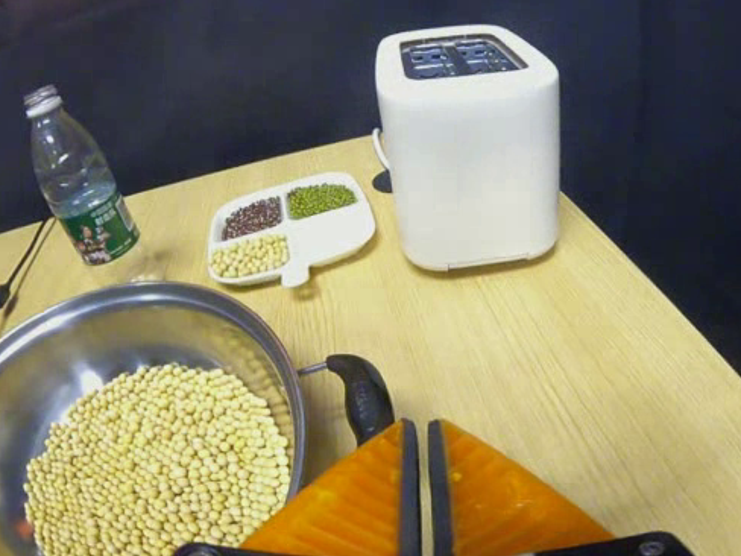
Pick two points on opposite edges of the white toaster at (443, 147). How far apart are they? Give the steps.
Physical size ≈ 11.7 cm
Edges: (377, 149), (559, 145)
Size in pixels = sqrt((559 - 377)^2 + (149 - 145)^2) = 182 px
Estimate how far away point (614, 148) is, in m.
0.795
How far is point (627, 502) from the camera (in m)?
0.179
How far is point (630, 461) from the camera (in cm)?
20.0
